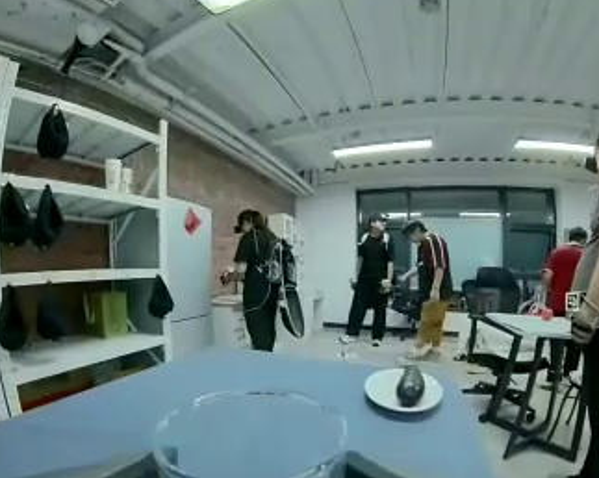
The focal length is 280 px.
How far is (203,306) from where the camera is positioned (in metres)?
1.96

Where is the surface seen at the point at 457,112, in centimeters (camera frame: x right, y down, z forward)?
(167.9, -140.8, 287.8)

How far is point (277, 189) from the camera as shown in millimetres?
4700

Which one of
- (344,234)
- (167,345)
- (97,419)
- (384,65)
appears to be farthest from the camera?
(344,234)

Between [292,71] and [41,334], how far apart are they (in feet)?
9.20

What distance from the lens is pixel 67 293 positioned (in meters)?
1.46

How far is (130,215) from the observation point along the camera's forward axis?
5.760ft

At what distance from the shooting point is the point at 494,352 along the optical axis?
156.8cm

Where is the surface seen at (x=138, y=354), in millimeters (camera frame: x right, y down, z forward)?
(-1116, 765, 1612)

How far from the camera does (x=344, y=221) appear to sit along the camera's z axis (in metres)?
5.18

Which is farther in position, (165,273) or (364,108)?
(364,108)

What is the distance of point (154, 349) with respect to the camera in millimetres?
1573

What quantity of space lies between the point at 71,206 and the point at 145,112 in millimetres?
1382

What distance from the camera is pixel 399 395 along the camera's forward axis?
35.4cm

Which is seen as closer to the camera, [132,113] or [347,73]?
[132,113]

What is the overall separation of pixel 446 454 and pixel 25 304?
205.4 cm

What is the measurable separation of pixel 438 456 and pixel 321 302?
463.0cm

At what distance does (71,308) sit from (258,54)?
2426mm

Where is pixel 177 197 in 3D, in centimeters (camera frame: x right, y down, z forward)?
(-116.7, -44.2, 260.1)

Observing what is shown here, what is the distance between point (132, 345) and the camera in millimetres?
1312

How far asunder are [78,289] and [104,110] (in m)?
1.45

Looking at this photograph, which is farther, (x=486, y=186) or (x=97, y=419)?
(x=486, y=186)

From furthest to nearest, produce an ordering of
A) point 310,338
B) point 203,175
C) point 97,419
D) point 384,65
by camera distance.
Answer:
point 310,338 > point 203,175 > point 384,65 > point 97,419
